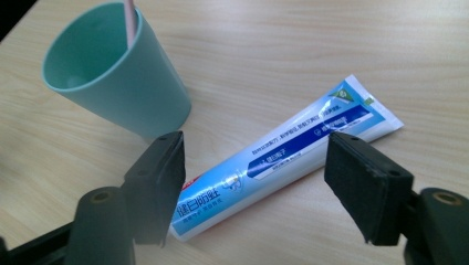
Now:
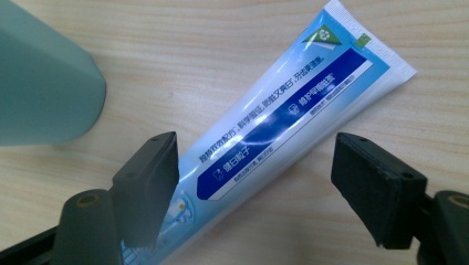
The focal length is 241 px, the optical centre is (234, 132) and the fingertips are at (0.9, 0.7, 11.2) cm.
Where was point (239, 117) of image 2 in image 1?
[282, 131]
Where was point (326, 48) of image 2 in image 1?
[344, 101]
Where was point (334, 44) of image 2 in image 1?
[349, 100]
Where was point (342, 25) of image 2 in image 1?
[355, 91]
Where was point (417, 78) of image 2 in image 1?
[405, 130]
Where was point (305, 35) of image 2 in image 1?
[330, 93]
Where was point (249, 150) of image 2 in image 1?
[285, 152]
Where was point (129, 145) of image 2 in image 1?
[199, 147]
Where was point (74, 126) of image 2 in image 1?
[163, 127]
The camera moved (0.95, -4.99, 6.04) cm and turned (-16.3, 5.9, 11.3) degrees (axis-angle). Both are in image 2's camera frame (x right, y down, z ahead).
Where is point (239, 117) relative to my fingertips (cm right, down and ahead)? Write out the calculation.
Same point in image 1: (282, 131)
Lens distortion: small
Without the rotation = (282, 131) rotated by (16.3, -5.9, -11.3) degrees = (250, 54)
Disparity in y = 54 - 117 = -63 px
Pixels from centre = 54 - 132 = -78 px
Depth = (focal length * move down - pixels from centre * move ahead) / disparity = (241 * (-4.99) - (-78) * 6.04) / (-63) = (-1202.59 - (-471.12)) / (-63) = -731.47 / (-63) = 11.6 cm
Right of the camera = (x - centre x) * depth / focal length = (239 - 234) * 11.6 / 241 = 0.2 cm
Down from the camera = (y - centre y) * depth / focal length = (117 - 132) * 11.6 / 241 = -0.7 cm
Offset = (right, down, depth) - fingertips = (0.2, -0.7, 11.6) - (0.9, 0.7, 11.2) = (-0.7, -1.4, 0.4) cm
Between the fingers? maybe
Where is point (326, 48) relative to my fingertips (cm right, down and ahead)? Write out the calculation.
Same point in image 1: (344, 101)
Lens distortion: small
Without the rotation = (344, 101) rotated by (16.3, -5.9, -11.3) degrees = (308, 9)
Disparity in y = 9 - 48 = -39 px
Pixels from centre = 9 - 132 = -123 px
Depth = (focal length * move down - pixels from centre * move ahead) / disparity = (241 * (-4.99) - (-123) * 6.04) / (-39) = (-1202.59 - (-742.92)) / (-39) = -459.67 / (-39) = 11.8 cm
Right of the camera = (x - centre x) * depth / focal length = (326 - 234) * 11.8 / 241 = 4.5 cm
Down from the camera = (y - centre y) * depth / focal length = (48 - 132) * 11.8 / 241 = -4.1 cm
Offset = (right, down, depth) - fingertips = (4.5, -4.1, 11.8) - (0.9, 0.7, 11.2) = (3.6, -4.8, 0.6) cm
Between the fingers? no
